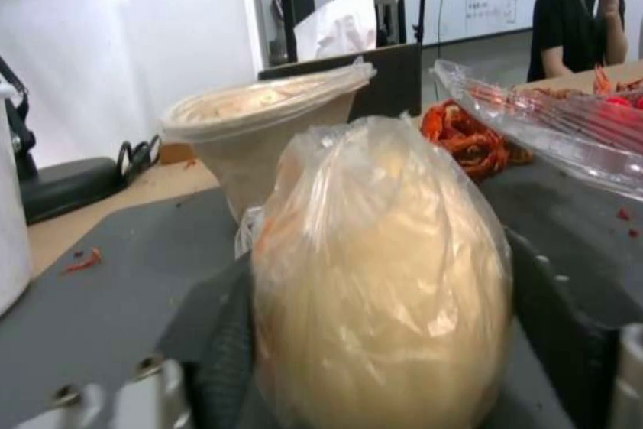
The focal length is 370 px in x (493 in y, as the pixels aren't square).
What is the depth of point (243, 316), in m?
0.110
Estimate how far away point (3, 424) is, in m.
0.138
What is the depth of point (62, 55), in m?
0.531
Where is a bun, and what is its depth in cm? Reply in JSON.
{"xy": [380, 291], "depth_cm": 10.0}
